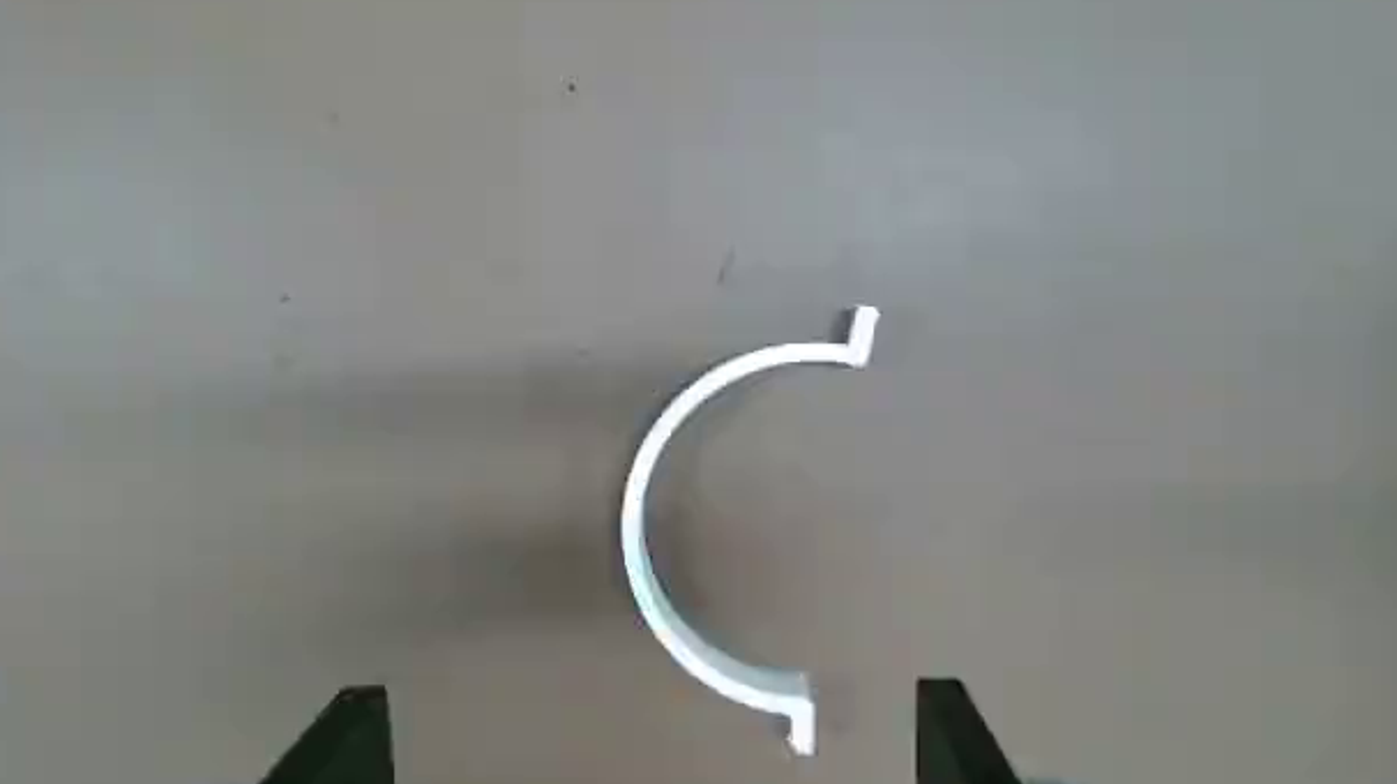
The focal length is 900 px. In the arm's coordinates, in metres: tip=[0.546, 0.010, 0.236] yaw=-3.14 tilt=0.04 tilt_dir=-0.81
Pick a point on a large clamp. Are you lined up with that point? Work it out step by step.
Large clamp: at (635, 522)
Going straight down, the gripper lands at: (706, 454)
Gap right in the image ≈ -0.030 m
Gap up in the image ≈ -0.028 m
Image right, in the arm's axes = (cos(yaw), sin(yaw)) = (cos(-3.14), sin(-3.14)) = (-1.000, -0.002)
Image up, in the arm's axes = (-sin(yaw), cos(yaw)) = (0.002, -1.000)
Move = gap right * image right + gap up * image up = -0.030 * (-1.000, -0.002) + (-0.028) * (0.002, -1.000) = (0.030, 0.028) m
New position = tip + move = (0.546, 0.010) + (0.030, 0.028) = (0.576, 0.038) m
Length of the move = sqrt(0.030^2 + 0.028^2) = 0.041 m
Lined up (within 0.02 m)? 0.041 >= 0.02, so no
